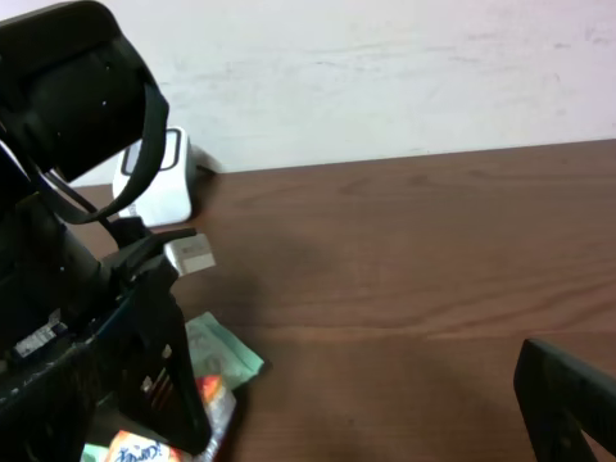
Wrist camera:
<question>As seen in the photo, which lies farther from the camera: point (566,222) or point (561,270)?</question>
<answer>point (566,222)</answer>
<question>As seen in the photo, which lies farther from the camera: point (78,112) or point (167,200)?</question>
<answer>point (167,200)</answer>
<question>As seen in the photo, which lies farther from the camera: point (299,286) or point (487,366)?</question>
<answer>point (299,286)</answer>
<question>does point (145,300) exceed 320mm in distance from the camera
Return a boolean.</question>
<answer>False</answer>
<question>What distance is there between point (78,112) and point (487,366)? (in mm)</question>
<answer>284</answer>
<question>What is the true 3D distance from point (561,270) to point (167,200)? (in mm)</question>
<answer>407</answer>
